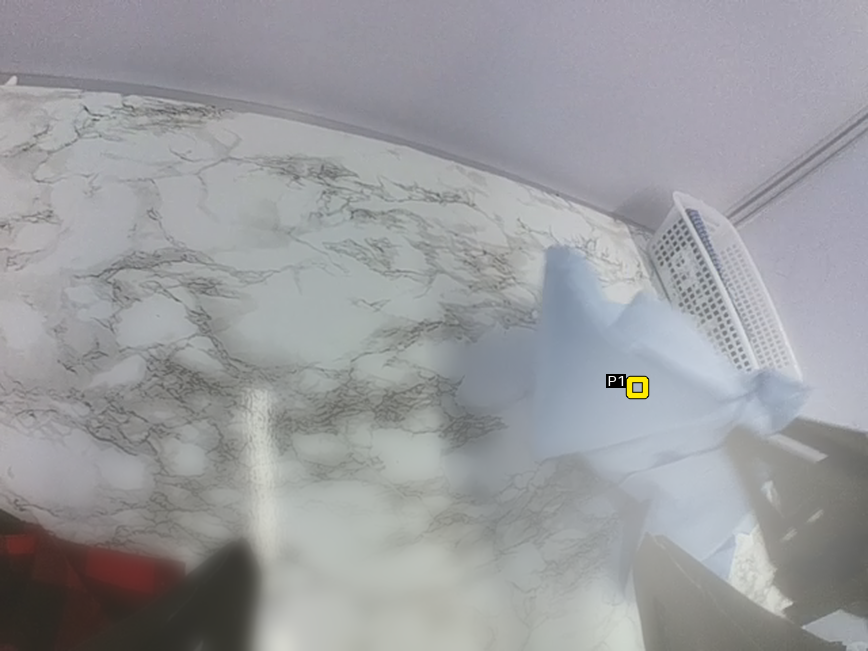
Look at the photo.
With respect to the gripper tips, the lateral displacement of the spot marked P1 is 109mm to the right.
